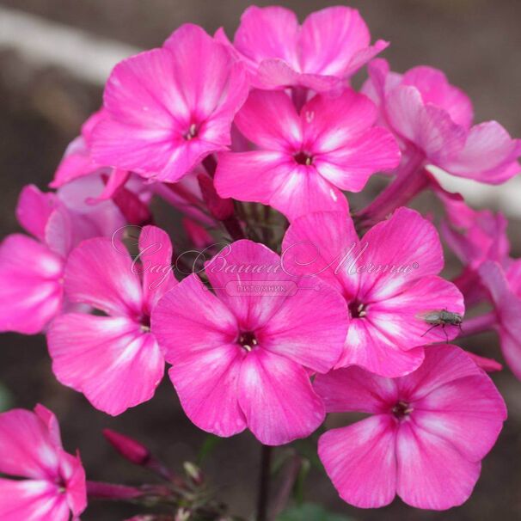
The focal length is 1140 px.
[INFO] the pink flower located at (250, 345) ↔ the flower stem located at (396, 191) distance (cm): 5
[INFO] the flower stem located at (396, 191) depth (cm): 22
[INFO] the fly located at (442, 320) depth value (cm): 19
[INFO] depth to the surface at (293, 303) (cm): 19
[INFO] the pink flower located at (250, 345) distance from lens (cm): 19
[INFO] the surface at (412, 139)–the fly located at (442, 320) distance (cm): 4
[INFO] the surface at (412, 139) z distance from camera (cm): 22
